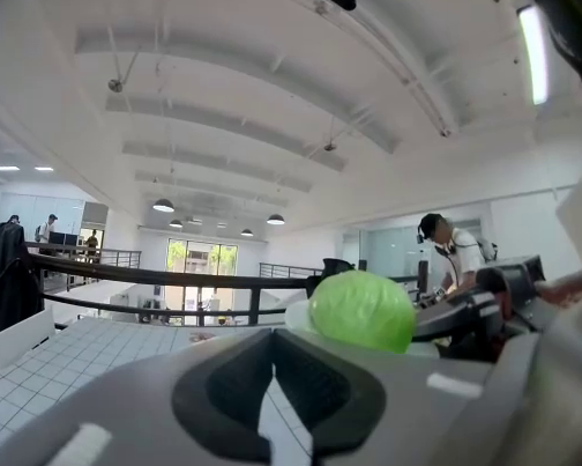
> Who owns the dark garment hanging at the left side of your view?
I can't tell from the photo who owns it.
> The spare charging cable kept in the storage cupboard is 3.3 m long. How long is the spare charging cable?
The spare charging cable is 3.3 m long.
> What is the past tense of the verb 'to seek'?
Sought
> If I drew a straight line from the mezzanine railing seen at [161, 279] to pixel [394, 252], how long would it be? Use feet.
Roughly 18.2 feet in a straight line.
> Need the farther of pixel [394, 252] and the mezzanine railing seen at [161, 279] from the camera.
Pixel [394, 252] is the farther one.
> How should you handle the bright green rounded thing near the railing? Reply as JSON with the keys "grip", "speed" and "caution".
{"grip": "light, around its sides", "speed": "slow", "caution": "it may be soft, so avoid squeezing hard, and keep clear of the nearby railing"}
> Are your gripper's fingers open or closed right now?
Closed, or very nearly so
